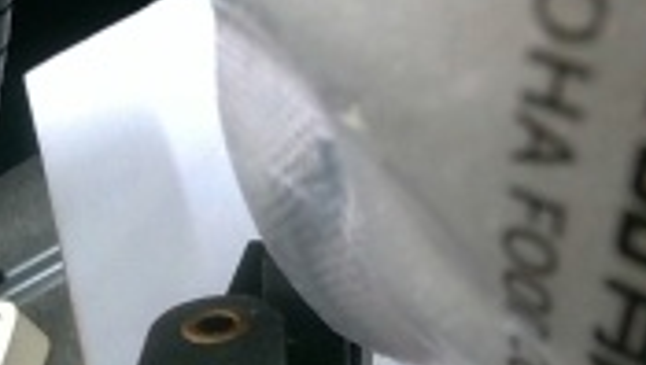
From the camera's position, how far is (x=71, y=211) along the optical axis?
1.069ft

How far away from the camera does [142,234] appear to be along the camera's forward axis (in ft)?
0.99

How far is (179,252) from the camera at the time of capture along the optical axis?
0.29 m

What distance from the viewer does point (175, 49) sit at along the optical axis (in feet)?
1.19

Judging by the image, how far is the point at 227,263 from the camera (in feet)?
0.91

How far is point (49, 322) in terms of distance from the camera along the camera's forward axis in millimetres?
1220

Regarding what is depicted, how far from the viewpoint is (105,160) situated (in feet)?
1.11

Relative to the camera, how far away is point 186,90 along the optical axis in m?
0.34
